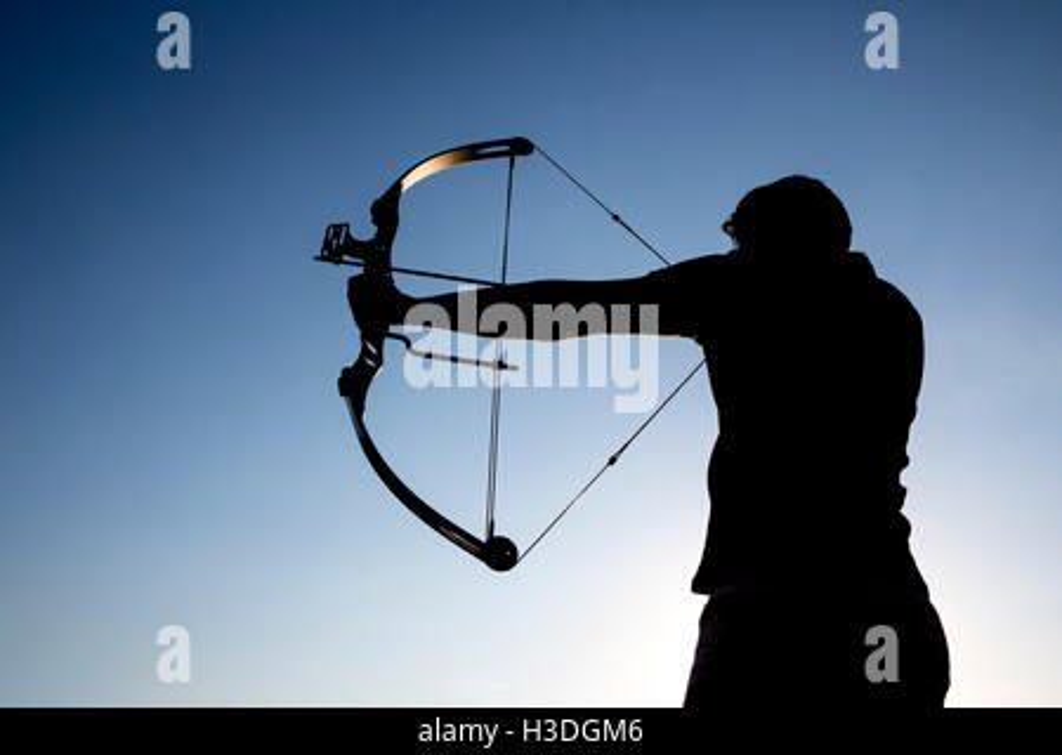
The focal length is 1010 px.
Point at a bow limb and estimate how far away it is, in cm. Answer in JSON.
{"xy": [392, 482], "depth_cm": 171.0}
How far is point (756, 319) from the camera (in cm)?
105.1
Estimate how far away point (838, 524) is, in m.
0.956
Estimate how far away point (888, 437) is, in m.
1.016
